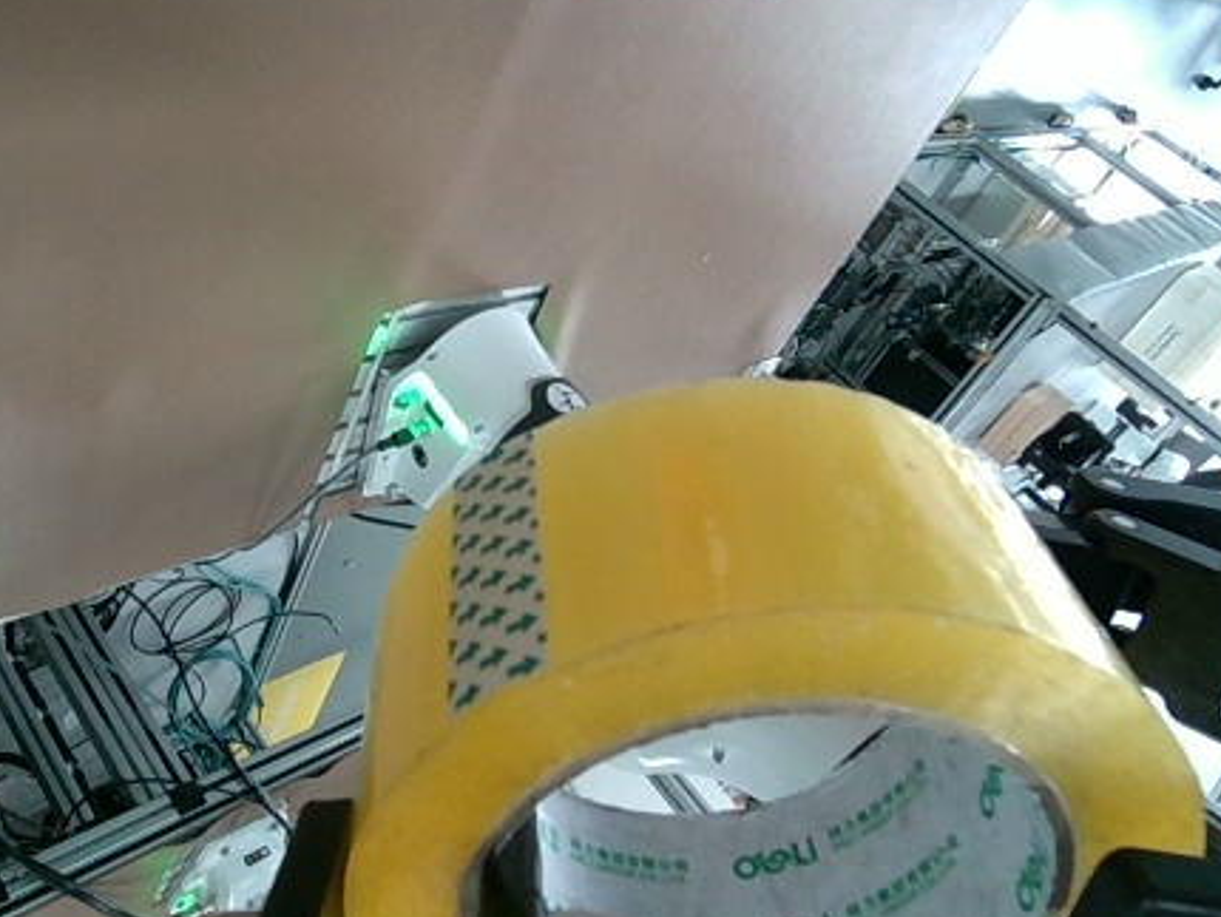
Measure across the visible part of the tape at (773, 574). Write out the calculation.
True span ≈ 9.2 cm
Edges: (371, 725), (1166, 729)
Apparent span = √((1166 − 371)² + (729 − 725)²) = 795 px
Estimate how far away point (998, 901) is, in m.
0.157
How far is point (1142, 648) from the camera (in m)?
0.313
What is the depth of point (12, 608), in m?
0.874
